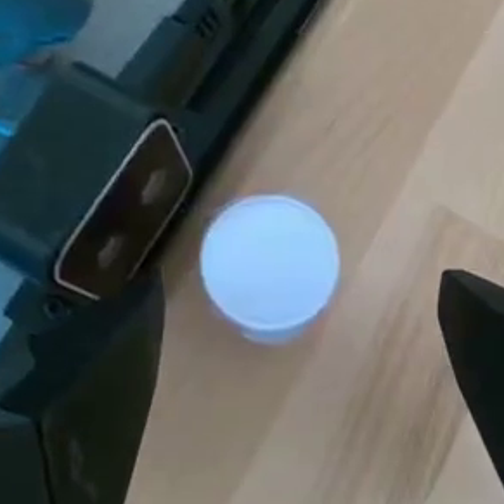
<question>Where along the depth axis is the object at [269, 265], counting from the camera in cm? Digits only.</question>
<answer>10.7</answer>
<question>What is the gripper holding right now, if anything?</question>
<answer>Nothing, it is open</answer>
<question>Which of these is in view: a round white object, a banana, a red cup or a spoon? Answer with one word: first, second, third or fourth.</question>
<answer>First</answer>
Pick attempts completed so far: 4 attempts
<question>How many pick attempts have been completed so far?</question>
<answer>So far, 4 pick attempts have been completed.</answer>
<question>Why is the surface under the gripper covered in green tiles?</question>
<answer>It isn't green tile; the surface is light brown with a wood-like look.</answer>
